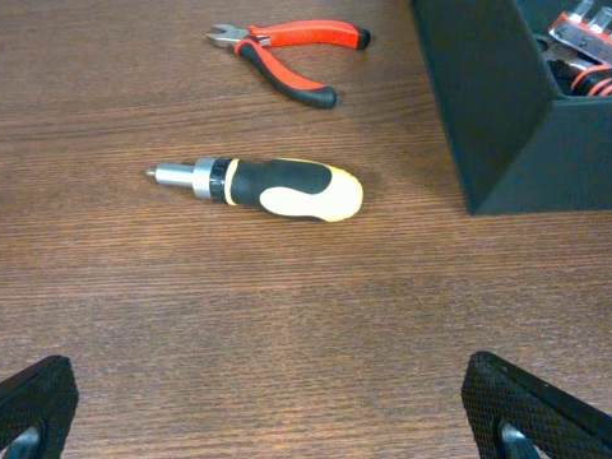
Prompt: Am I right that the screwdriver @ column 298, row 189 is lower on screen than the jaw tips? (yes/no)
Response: No.

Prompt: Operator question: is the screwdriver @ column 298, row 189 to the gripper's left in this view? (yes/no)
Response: No.

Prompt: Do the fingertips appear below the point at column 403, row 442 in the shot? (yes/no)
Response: No.

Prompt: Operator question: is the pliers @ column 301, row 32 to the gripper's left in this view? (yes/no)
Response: No.

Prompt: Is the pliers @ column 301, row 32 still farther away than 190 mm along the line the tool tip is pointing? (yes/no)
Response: Yes.

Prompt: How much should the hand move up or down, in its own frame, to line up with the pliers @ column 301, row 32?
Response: You'd move 7.0 cm up.

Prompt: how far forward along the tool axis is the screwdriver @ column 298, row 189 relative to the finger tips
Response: 11.4 cm from the fingertips.

